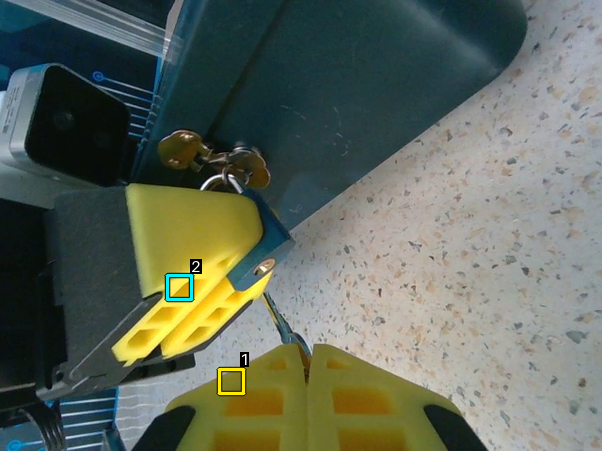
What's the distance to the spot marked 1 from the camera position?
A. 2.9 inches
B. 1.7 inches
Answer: A
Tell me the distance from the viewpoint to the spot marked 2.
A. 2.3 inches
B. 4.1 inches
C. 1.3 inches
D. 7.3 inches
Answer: B
